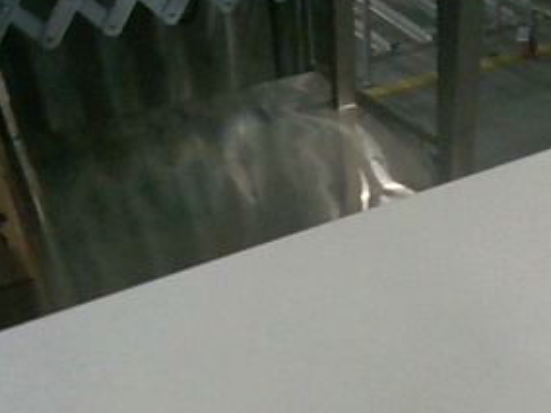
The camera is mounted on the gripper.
Checking: how far is the spot at pixel (x=544, y=280) from my camera right now? -> Roughly 561 millimeters.
Please give distance of the spot at pixel (x=410, y=334) from the spot at pixel (x=544, y=280). -> Roughly 119 millimeters.
Please determine how far apart the spot at pixel (x=177, y=400) and the spot at pixel (x=237, y=305) are. -> Roughly 100 millimeters.
How far is the spot at pixel (x=396, y=338) to the spot at pixel (x=518, y=334)? -> Roughly 84 millimeters.
Could you estimate how far the spot at pixel (x=274, y=262) is from the camera? -> Roughly 609 millimeters.
From the camera, how far is the spot at pixel (x=518, y=334)? -> Roughly 512 millimeters.
Find the depth of the spot at pixel (x=177, y=400). -> Roughly 490 millimeters.
Estimate depth: the spot at pixel (x=237, y=305). -> Roughly 569 millimeters.
